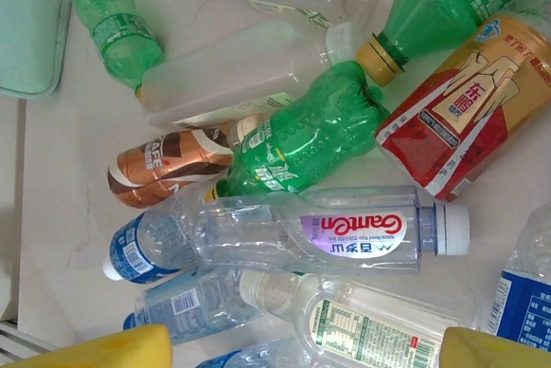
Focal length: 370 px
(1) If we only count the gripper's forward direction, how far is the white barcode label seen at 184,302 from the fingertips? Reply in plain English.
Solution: The white barcode label seen at 184,302 lies ahead of the gripper tips, along the gripper axis, by 16.6 cm.
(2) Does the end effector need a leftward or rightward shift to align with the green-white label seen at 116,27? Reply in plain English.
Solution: For alignment with the green-white label seen at 116,27, the direction of travel is left.
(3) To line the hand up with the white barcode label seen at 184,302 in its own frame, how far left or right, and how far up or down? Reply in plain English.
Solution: To center the white barcode label seen at 184,302 on the tool axis, the gripper moves 9.8 cm left and 12.8 cm down.
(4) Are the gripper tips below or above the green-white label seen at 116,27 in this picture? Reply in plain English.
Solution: In the picture, the gripper tips are below the green-white label seen at 116,27.
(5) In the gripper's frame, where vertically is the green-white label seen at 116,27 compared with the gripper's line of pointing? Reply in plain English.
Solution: In the gripper's frame, the green-white label seen at 116,27's up/down displacement from the approach line is 7.1 cm up.
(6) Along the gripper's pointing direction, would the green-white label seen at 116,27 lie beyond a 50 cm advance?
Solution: Nope.
